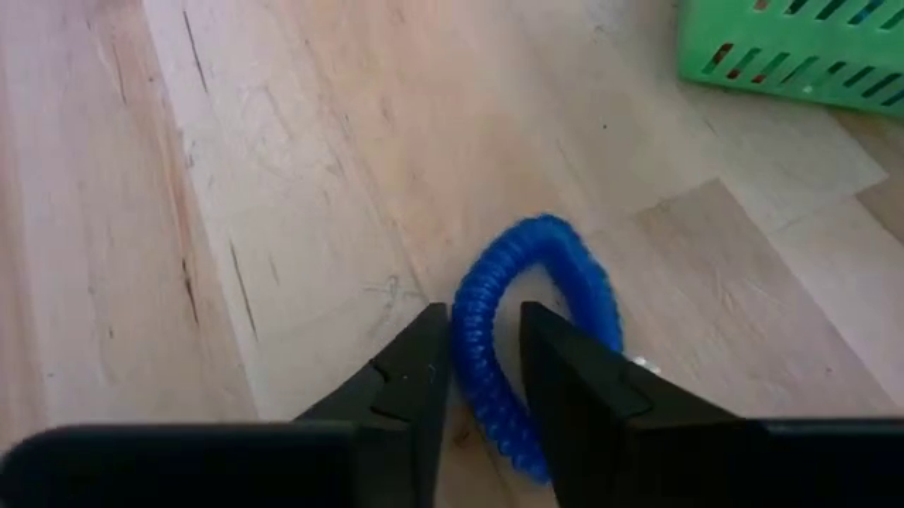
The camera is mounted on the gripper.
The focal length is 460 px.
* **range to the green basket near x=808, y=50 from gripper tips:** 11 cm
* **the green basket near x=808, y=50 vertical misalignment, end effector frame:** up 6 cm
